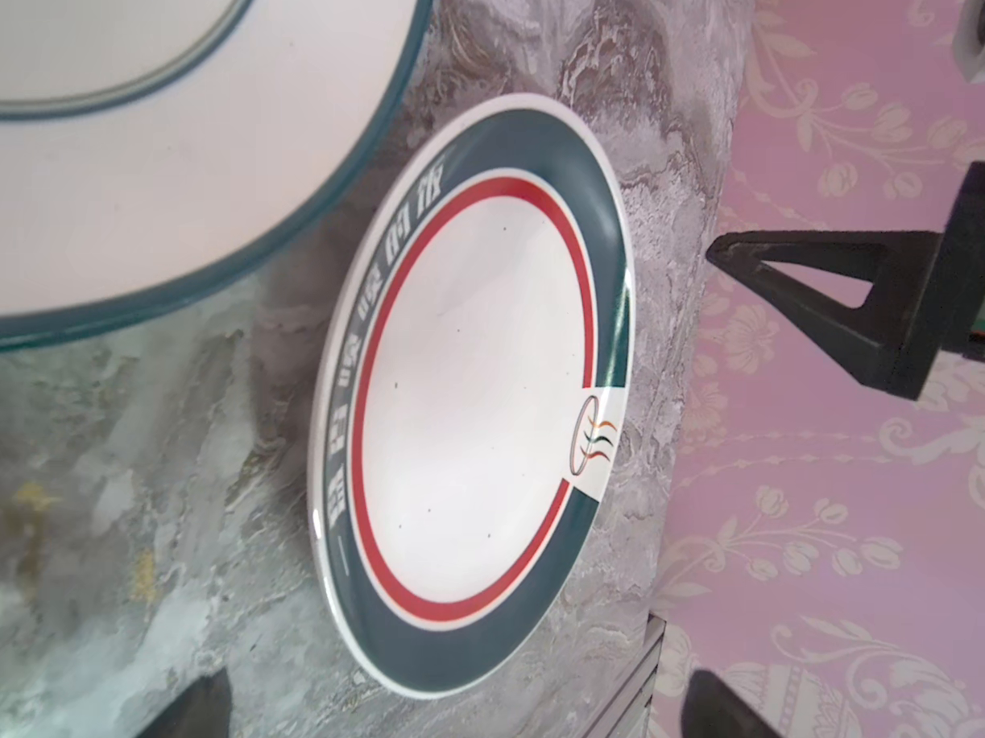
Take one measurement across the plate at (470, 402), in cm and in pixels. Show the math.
True size ~ 16.6 cm
Edges: (441, 695), (499, 98)
Apparent size = sqrt((499 - 441)**2 + (695 - 98)**2) = 600 px
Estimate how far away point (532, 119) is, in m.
0.159
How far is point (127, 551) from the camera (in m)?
0.107
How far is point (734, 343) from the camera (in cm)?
44.8
